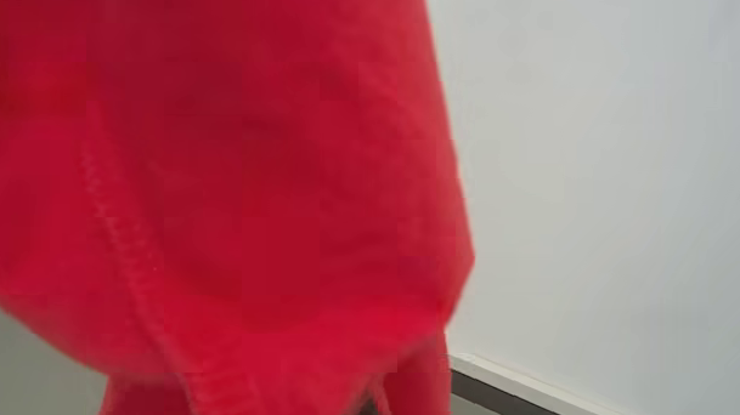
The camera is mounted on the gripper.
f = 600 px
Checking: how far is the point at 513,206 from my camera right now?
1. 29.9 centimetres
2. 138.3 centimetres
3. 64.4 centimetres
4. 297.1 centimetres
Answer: 3
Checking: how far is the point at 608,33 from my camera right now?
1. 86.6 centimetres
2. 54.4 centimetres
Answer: 2
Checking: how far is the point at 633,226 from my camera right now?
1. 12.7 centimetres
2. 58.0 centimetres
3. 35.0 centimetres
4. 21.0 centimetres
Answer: 2
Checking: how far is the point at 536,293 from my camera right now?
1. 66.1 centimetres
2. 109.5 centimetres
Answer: 1
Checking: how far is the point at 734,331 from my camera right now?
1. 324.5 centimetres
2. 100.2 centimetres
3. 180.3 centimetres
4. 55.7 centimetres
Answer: 4
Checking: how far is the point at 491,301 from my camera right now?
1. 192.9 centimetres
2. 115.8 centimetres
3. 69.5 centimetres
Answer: 3
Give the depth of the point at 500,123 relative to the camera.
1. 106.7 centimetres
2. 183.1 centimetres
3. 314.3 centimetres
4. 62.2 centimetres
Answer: 4
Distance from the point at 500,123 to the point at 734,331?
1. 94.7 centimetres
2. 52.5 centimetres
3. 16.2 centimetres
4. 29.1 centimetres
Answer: 4
